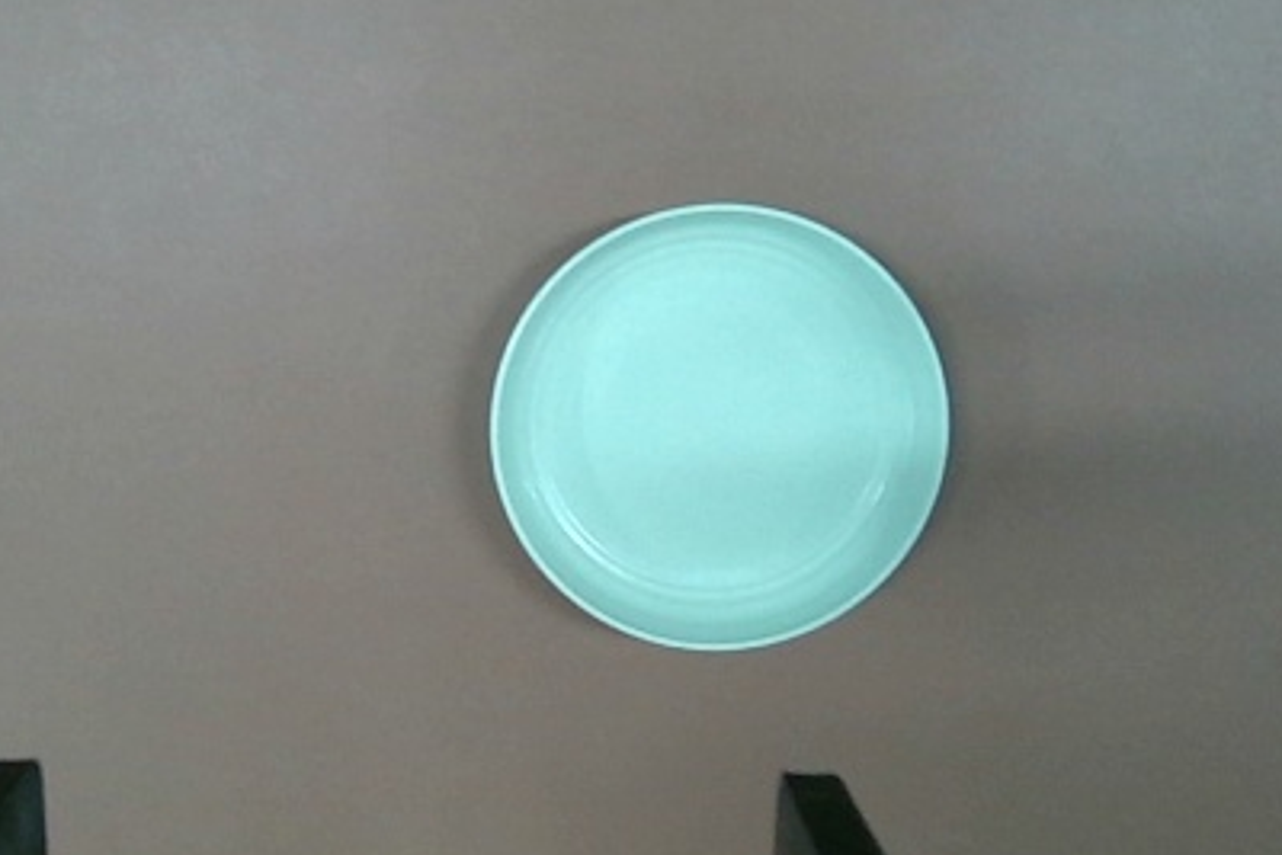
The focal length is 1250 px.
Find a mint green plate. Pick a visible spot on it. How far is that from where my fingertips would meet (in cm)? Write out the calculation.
Where the fingertips would meet: at (412, 835), depth ≈ 16.4 cm
Mint green plate: at (719, 433), depth ≈ 56.5 cm
Forward = object depth − fingertip depth = 56.5 − 16.4 = 40.1 cm
Right of the fingertips ≈ 11.4 cm
Down from the fingertips ≈ -3.1 cm
Total distance = √(forward² + right² + down²) = √(40.1² + 11.4² + (-3.1)²) = 41.8 cm
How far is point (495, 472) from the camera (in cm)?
54.7
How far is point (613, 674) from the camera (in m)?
0.586
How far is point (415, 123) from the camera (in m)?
0.556
